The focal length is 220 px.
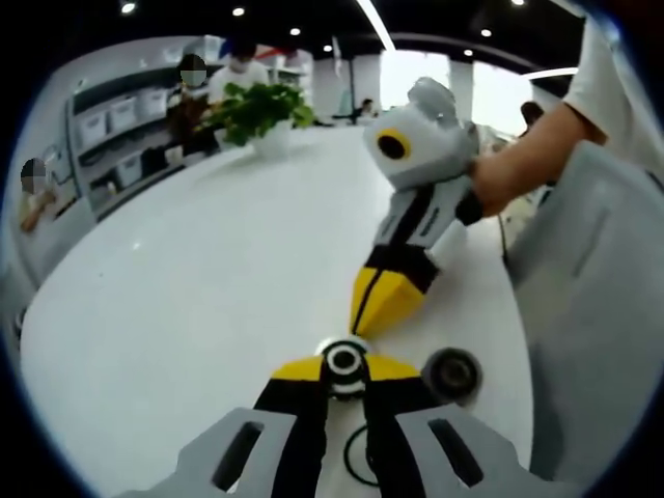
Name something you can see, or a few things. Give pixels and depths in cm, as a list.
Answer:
- wheel (344, 363): 12.4 cm

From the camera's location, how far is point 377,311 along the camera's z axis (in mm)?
133

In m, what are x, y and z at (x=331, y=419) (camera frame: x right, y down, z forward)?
(-0.004, 0.101, 0.107)

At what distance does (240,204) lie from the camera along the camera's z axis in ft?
1.215

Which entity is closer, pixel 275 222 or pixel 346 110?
pixel 275 222

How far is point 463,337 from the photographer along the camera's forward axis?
145 millimetres

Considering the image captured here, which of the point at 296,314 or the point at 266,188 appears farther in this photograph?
the point at 266,188

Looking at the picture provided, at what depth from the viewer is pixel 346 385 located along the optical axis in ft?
0.368

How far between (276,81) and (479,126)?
4276 mm

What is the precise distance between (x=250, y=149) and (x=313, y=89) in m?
4.549

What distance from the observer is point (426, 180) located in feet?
0.519

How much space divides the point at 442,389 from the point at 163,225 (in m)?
0.499

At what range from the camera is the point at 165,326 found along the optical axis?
15.8cm

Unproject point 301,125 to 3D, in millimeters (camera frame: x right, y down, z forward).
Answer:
(-130, -456, 671)

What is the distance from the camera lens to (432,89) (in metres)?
0.114

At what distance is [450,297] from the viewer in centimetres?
18.0

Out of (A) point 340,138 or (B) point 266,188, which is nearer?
(B) point 266,188

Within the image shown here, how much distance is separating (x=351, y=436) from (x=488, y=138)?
5.439 metres
